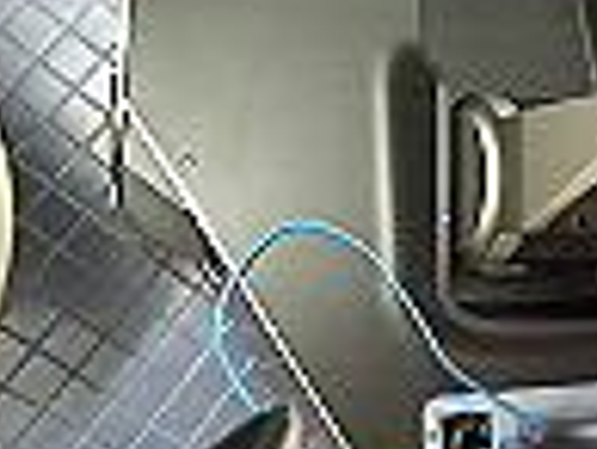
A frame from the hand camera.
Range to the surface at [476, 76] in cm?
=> 47.4 cm.
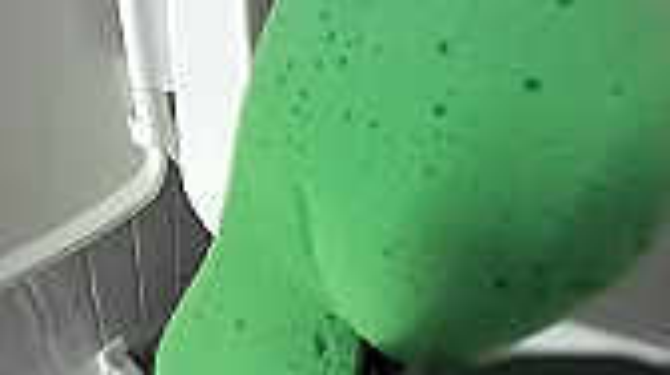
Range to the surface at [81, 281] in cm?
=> 60.0 cm.
